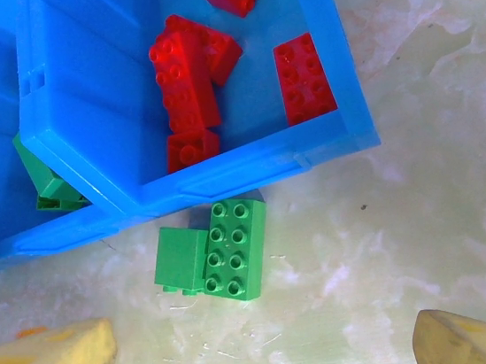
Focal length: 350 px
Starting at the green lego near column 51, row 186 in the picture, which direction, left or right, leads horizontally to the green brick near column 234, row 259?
right
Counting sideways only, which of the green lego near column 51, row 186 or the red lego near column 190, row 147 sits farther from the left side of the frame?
the red lego
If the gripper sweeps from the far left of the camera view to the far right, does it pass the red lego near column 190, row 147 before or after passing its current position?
before
